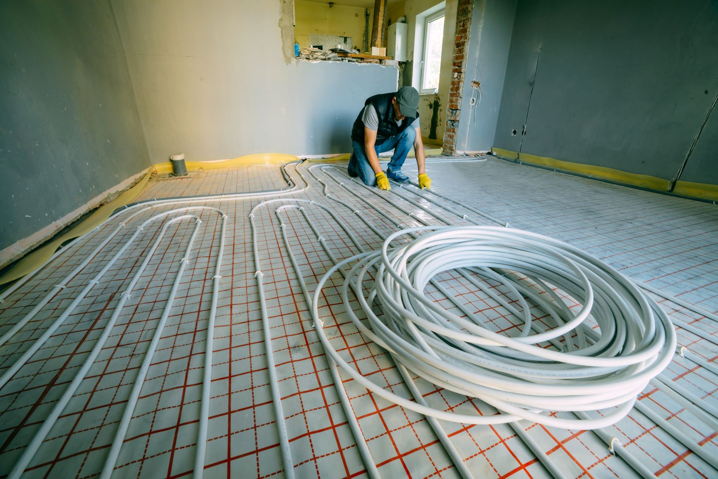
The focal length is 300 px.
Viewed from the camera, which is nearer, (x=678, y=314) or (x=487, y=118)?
(x=678, y=314)

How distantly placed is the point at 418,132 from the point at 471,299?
7.51ft

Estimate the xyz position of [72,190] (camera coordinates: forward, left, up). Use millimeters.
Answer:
(2211, 2110, 358)

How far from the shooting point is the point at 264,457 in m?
0.78

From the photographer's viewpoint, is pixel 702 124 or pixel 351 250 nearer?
pixel 351 250

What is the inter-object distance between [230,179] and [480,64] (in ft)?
13.4

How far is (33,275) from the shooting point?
1.57m

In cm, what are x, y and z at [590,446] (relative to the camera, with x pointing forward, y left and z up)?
(82, -64, -57)

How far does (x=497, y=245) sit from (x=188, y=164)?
3912 mm

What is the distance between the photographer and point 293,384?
3.21 feet

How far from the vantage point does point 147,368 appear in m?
1.02

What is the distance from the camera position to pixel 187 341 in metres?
1.14

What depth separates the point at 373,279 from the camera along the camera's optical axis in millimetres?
1537

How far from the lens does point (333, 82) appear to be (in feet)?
13.9

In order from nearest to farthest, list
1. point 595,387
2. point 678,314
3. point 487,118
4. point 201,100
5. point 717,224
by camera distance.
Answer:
point 595,387 → point 678,314 → point 717,224 → point 201,100 → point 487,118

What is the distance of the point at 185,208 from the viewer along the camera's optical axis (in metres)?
2.47

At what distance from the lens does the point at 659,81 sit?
312cm

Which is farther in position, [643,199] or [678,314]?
[643,199]

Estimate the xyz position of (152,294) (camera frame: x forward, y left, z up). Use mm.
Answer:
(1409, 972, -259)

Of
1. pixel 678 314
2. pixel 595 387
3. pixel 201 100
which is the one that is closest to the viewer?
pixel 595 387

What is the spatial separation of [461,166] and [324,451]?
13.6 ft

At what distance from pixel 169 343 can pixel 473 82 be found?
523 cm

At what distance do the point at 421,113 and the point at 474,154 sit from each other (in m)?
2.00
